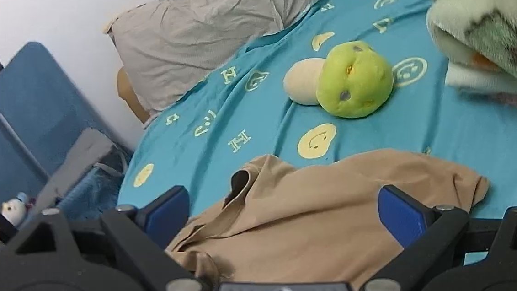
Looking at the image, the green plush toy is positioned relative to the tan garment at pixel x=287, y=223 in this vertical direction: up.
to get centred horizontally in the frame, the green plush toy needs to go left.
